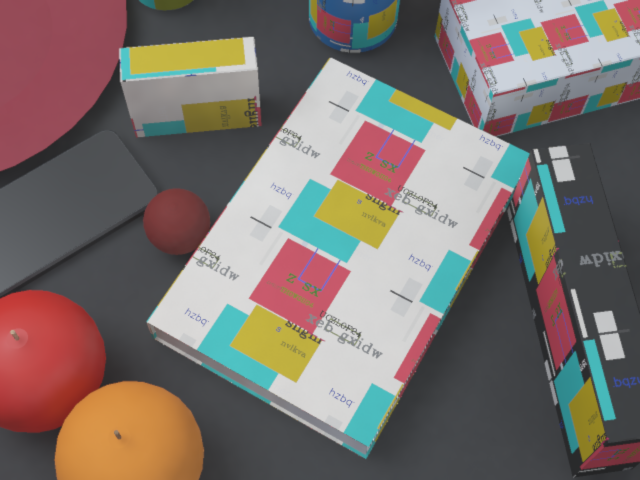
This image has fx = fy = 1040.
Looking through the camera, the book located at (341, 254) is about 653 mm away.
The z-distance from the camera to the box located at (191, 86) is 674 mm.
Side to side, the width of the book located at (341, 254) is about 156 mm.
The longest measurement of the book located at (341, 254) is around 227 mm.
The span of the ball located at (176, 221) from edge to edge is 42 mm.
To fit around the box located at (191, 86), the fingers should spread 86 mm.
